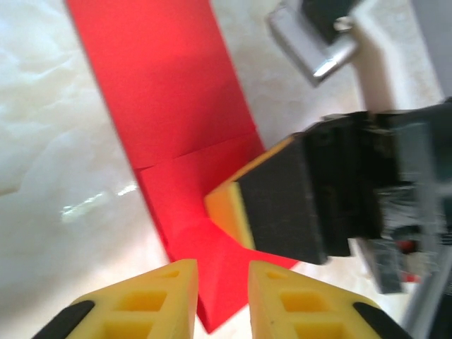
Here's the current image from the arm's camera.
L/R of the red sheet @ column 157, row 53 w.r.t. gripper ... left
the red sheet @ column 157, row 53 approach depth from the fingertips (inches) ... 4.3
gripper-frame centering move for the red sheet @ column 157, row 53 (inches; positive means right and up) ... [-1.5, 2.5]
